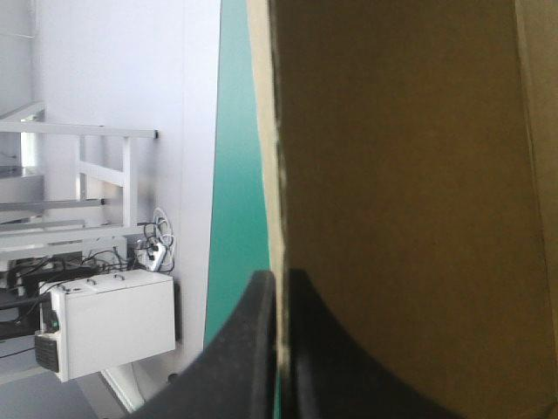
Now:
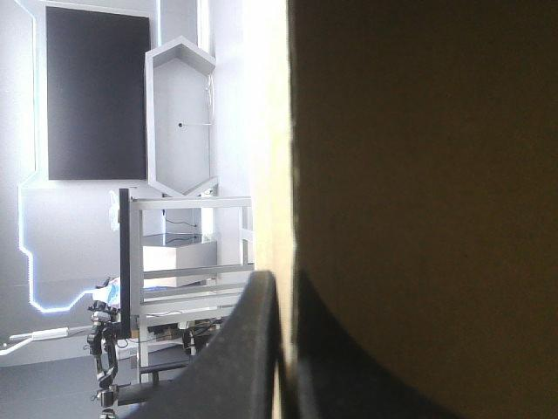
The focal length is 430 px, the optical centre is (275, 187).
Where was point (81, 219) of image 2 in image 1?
out of view
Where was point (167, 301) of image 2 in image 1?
out of view
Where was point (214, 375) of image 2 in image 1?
on the gripper
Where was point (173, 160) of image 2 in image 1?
out of view
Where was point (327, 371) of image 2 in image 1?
on the gripper
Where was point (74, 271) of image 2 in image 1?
out of view
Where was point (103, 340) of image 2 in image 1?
out of view
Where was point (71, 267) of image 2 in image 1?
out of view
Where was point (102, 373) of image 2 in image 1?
out of view
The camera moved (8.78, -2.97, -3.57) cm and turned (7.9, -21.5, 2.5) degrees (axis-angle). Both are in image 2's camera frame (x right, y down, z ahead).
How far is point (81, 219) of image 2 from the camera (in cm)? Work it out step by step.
Same point in image 1: out of view, so can't triangulate
Depth ≈ 341.2 cm
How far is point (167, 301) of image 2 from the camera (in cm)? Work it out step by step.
Same point in image 1: out of view, so can't triangulate
Depth ≈ 301.0 cm
